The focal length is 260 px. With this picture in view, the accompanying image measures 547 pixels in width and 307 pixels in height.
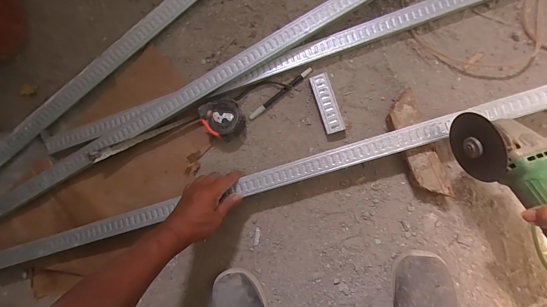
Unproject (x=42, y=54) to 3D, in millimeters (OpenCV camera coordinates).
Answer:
(-482, -206, 550)

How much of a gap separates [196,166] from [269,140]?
0.15m

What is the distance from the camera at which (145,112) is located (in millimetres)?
505

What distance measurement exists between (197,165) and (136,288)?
0.25m

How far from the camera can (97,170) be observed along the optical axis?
0.54 m

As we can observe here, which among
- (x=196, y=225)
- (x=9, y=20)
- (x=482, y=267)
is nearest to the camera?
(x=196, y=225)

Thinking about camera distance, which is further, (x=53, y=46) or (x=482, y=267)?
(x=53, y=46)

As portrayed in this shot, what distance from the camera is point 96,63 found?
20.43 inches

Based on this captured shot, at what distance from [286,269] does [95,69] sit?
1.768 feet

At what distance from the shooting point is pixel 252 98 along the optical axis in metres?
0.52

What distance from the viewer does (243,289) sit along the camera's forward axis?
0.46 m

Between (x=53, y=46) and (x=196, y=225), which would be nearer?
(x=196, y=225)

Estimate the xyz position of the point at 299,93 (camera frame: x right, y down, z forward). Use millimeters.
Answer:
(50, -117, 510)

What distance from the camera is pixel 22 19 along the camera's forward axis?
0.53 m

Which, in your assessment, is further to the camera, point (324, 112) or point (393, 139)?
point (324, 112)

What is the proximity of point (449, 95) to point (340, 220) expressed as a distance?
0.30m

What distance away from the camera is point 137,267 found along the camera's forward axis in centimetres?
31.8

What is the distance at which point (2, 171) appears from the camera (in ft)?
1.86

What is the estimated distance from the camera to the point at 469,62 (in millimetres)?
473

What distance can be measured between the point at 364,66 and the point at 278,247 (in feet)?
1.25

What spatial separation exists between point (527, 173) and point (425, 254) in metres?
0.19

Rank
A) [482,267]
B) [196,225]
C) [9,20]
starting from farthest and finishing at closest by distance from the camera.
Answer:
[9,20] → [482,267] → [196,225]

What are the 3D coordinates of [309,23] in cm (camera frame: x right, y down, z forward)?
(6.4, -23.0, 46.5)
